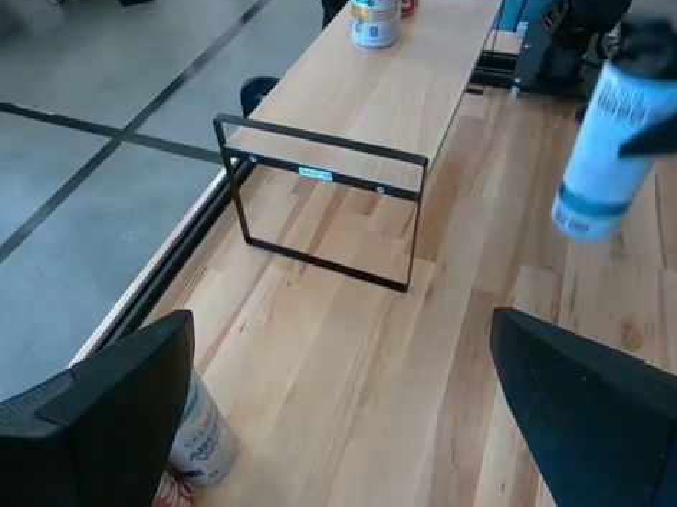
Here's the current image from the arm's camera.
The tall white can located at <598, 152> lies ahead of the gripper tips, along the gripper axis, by 25.9 centimeters.
